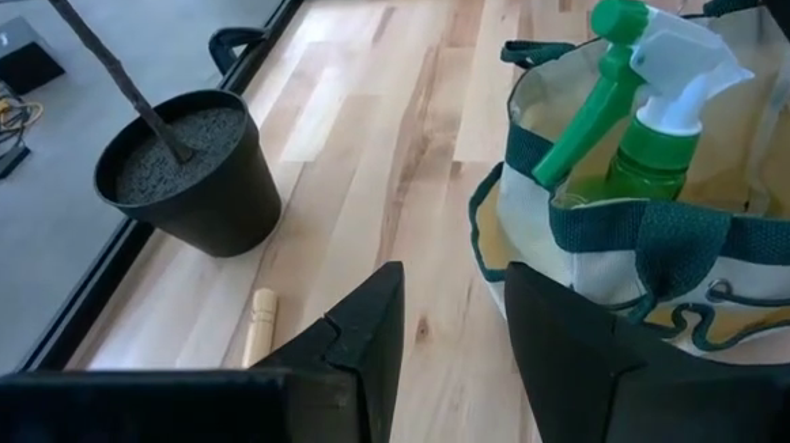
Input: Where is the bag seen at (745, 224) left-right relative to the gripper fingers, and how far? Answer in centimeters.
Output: 10.8 cm right
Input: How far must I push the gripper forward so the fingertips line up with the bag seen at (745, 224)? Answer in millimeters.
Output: About 49 mm
